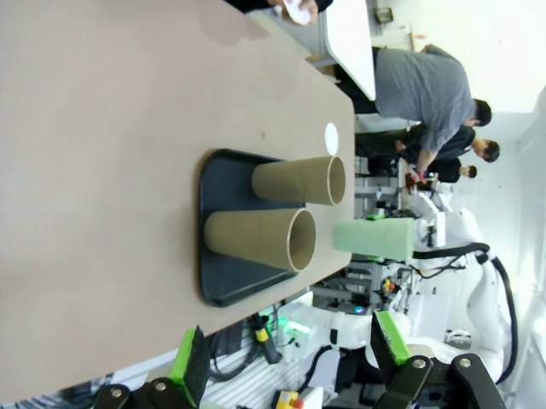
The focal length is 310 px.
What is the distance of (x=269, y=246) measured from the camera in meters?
0.393

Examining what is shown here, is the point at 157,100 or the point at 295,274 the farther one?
the point at 295,274

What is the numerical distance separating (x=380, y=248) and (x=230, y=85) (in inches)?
16.77

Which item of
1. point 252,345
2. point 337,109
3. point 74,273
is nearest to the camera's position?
point 74,273

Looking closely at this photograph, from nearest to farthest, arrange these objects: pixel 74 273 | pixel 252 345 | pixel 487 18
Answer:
pixel 74 273
pixel 252 345
pixel 487 18

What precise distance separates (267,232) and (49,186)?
270 millimetres

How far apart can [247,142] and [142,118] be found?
0.226 metres

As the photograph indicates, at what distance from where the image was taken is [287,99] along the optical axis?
0.674 meters

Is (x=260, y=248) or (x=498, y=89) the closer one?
(x=260, y=248)

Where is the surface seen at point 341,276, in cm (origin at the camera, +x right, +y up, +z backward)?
(56.4, -55.9, -250.4)

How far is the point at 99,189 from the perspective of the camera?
0.324 metres

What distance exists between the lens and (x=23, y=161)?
0.241 metres

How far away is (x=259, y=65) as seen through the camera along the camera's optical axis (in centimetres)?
58.0

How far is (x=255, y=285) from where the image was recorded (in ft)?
1.946

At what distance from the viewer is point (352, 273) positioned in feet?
7.890

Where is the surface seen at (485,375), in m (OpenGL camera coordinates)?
(0.071, -0.056, -0.076)

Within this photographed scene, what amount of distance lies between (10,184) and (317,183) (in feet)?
1.386

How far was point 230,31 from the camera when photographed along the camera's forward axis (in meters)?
0.498

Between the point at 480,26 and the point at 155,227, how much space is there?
12.929ft

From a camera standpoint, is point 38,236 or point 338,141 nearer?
point 38,236

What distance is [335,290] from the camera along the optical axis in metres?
2.510

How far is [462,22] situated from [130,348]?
405.4cm

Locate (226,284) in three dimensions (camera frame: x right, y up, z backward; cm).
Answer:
(-8.2, -13.0, -52.4)
